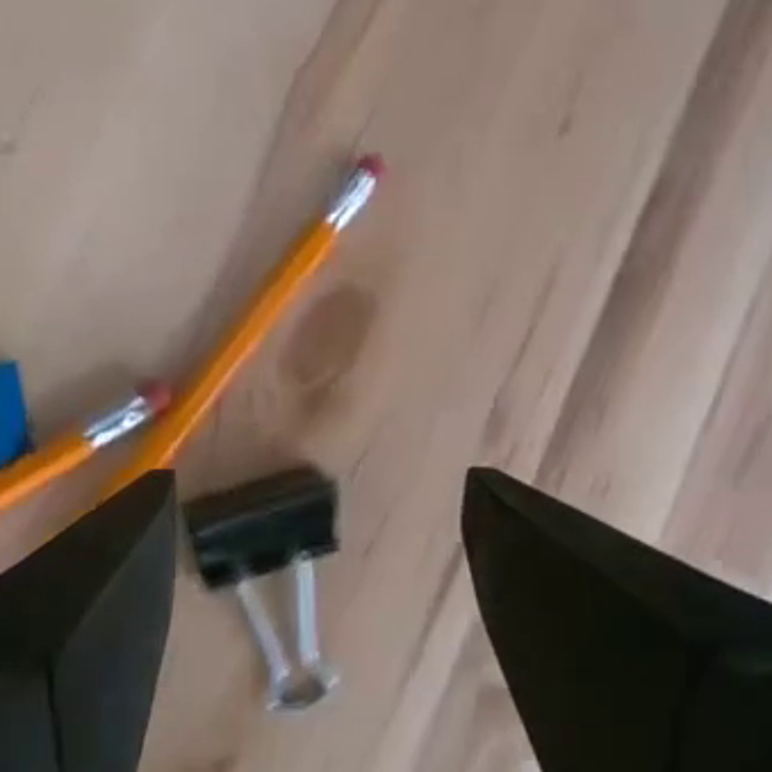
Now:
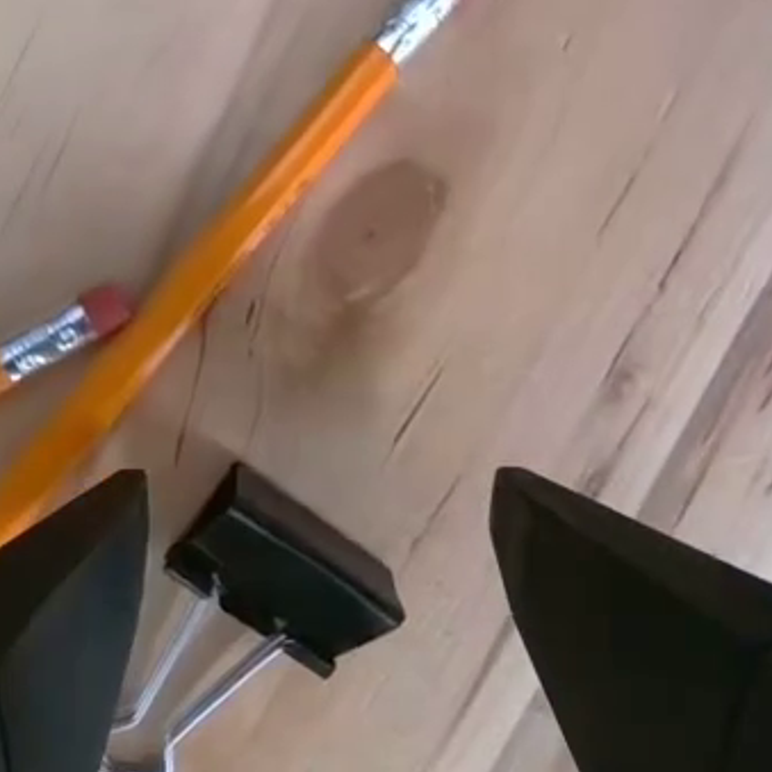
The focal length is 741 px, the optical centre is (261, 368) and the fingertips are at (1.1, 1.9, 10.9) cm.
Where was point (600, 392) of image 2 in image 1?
[485, 433]
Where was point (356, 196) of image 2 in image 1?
[316, 313]
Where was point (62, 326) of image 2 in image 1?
[127, 410]
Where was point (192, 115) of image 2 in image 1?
[205, 264]
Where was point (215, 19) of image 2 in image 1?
[219, 205]
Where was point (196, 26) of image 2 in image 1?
[206, 210]
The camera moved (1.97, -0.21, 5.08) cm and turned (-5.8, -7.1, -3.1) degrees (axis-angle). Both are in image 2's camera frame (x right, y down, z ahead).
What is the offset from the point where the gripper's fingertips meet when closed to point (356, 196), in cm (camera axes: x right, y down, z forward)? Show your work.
Match in image 1: (316, 313)
Lens distortion: small
Corrected for the turn = (316, 313) rotated by (5.8, 7.1, 3.1) degrees = (416, 241)
Disparity in x = 416 − 356 = 60 px
Pixels from centre = 416 − 261 = 155 px
Depth = (focal length × move right − pixels from centre × move ahead) / disparity = (741 × 1.97 − 155 × 5.08) / 60 = (1459.77 − 787.4) / 60 = 672.37 / 60 = 11.2 cm
Right of the camera = (x − centre x) × depth / focal length = (356 − 261) × 11.2 / 741 = 1.4 cm
Down from the camera = (y − centre y) × depth / focal length = (196 − 368) × 11.2 / 741 = -2.6 cm
From the fingertips = (right, down, depth) − fingertips = (1.4, -2.6, 11.2) − (1.1, 1.9, 10.9) = (0.3, -4.5, 0.3) cm
Between the fingers? no
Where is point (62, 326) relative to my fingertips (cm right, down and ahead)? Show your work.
Match in image 1: (127, 410)
Lens distortion: small
Corrected for the turn = (127, 410) rotated by (5.8, 7.1, 3.1) degrees = (220, 330)
Disparity in x = 220 − 62 = 158 px
Pixels from centre = 220 − 261 = -41 px
Depth = (focal length × move right − pixels from centre × move ahead) / disparity = (741 × 1.97 − (-41) × 5.08) / 158 = (1459.77 − (-208.28)) / 158 = 1668.05 / 158 = 10.6 cm
Right of the camera = (x − centre x) × depth / focal length = (62 − 261) × 10.6 / 741 = -2.8 cm
Down from the camera = (y − centre y) × depth / focal length = (326 − 368) × 10.6 / 741 = -0.6 cm
From the fingertips = (right, down, depth) − fingertips = (-2.8, -0.6, 10.6) − (1.1, 1.9, 10.9) = (-3.9, -2.5, -0.3) cm
Between the fingers? no
